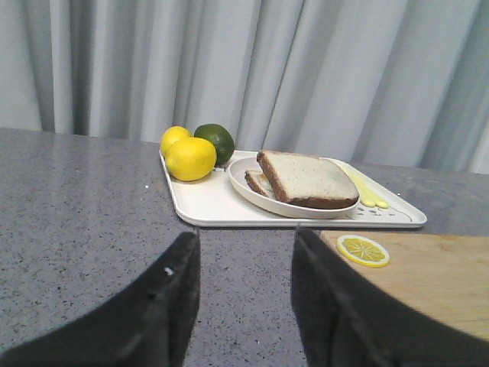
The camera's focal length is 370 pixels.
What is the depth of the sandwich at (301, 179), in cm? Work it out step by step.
Real size ~ 16.4 cm
Edge pixels: (249, 171), (356, 189)
Apparent size = sqrt((356 - 249)**2 + (189 - 171)**2) = 109 px
Distance = focal length * real size / apparent size = 370 * 16.4 / 109 = 55.7 cm
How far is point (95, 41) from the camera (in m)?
0.640
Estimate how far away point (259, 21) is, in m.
0.696
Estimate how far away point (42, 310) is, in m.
0.284
